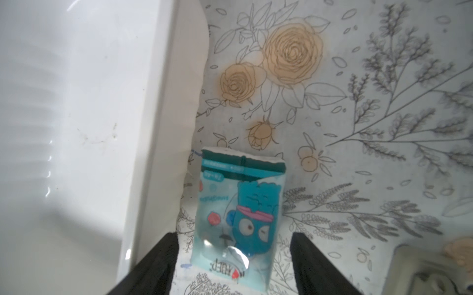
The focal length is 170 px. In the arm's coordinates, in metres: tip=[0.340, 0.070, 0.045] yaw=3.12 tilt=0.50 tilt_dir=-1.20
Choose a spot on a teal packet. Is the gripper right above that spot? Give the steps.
Teal packet: pixel (237, 204)
Going straight down, the gripper lands at: (235, 239)
Gap right in the picture: about 0.002 m
Gap up in the picture: about 0.019 m
Picture right, in the arm's axes = (cos(yaw), sin(yaw)) = (cos(3.12), sin(3.12)) = (-1.000, 0.022)
Picture up, in the arm's axes = (-sin(yaw), cos(yaw)) = (-0.022, -1.000)
Move = gap right * picture right + gap up * picture up = 0.002 * (-1.000, 0.022) + 0.019 * (-0.022, -1.000) = (-0.002, -0.019) m
Goal = tip + move = (0.340, 0.070) + (-0.002, -0.019) = (0.338, 0.051) m
Length of the move = sqrt((-0.002)^2 + (-0.019)^2) = 0.019 m
Lined up (within 0.02 m)? 0.019 < 0.02, so yes
